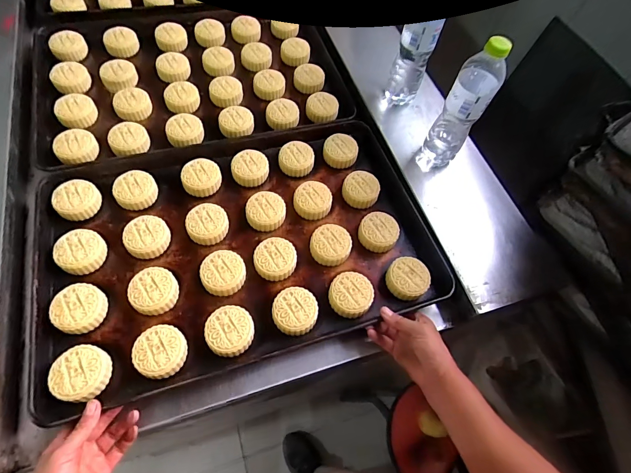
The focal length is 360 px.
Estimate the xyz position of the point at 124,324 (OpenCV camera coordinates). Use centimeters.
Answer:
(-27.6, 12.7, 51.6)

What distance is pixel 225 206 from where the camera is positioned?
2.069 ft

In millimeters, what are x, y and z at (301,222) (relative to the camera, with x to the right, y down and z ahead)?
(-25, -25, 624)

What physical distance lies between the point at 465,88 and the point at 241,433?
3.976ft

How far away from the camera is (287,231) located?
616 millimetres

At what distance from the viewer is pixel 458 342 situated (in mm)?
1068

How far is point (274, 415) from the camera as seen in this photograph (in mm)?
1244

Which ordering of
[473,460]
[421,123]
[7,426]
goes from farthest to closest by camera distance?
1. [421,123]
2. [7,426]
3. [473,460]

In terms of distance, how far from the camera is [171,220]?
23.49 inches

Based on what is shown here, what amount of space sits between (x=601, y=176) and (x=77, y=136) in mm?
903

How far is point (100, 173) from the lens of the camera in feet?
1.99

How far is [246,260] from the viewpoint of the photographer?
22.66 inches

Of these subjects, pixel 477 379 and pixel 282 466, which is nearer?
pixel 477 379

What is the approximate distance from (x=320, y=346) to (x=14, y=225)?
1.694 ft

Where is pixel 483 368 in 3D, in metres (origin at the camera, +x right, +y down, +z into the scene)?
(0.406, 0.319, 0.866)

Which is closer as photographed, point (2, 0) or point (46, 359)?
point (46, 359)

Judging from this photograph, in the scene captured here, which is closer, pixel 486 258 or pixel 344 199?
pixel 344 199

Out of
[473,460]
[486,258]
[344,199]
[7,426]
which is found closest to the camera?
[473,460]

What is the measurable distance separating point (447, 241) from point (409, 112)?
456mm

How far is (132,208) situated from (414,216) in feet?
1.56

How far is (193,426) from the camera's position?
3.947ft

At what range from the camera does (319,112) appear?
721mm

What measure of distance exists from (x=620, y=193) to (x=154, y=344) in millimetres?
762
